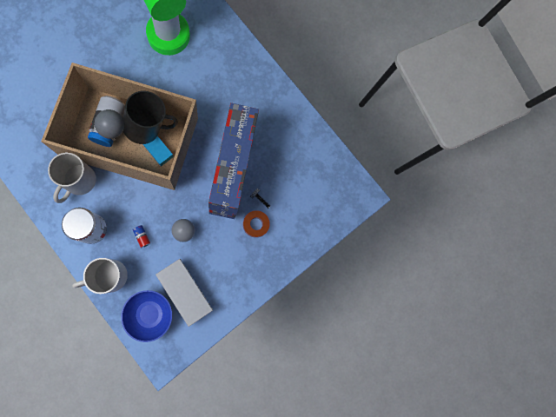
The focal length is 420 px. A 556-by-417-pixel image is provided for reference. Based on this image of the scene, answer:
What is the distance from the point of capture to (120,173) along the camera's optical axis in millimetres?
1024

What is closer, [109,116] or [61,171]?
[109,116]

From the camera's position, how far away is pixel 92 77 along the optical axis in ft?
3.24

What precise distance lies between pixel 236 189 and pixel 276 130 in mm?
282

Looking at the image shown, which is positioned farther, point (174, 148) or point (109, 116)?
point (174, 148)

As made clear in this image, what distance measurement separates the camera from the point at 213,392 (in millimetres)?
1845

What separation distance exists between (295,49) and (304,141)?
121.6 centimetres

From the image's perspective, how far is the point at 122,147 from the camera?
1.05 metres

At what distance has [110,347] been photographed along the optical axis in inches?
71.17

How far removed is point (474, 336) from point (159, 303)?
164.7 centimetres

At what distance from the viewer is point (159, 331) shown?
38.42 inches

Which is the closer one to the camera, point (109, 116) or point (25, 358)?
point (109, 116)

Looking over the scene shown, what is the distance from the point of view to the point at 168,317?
983 mm

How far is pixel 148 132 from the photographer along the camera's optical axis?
957 mm

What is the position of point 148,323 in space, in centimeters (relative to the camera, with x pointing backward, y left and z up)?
(-99.0, 31.1, -27.5)

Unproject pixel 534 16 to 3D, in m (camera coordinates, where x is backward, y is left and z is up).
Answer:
(-1.580, -0.903, 0.681)

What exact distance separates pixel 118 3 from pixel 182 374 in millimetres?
1476
